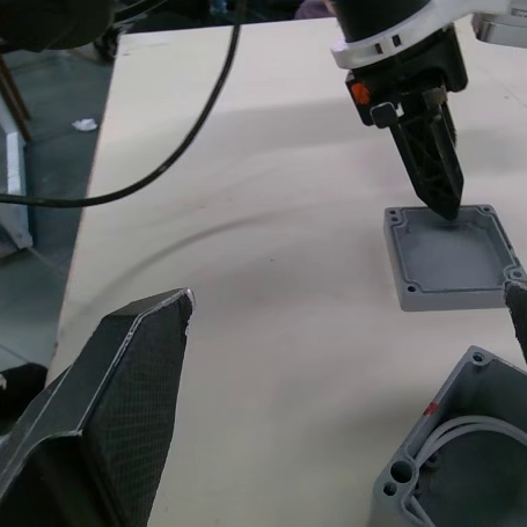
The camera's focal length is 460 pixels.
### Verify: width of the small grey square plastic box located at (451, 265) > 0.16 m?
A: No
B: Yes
A

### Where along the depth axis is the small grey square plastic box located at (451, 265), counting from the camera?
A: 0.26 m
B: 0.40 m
A

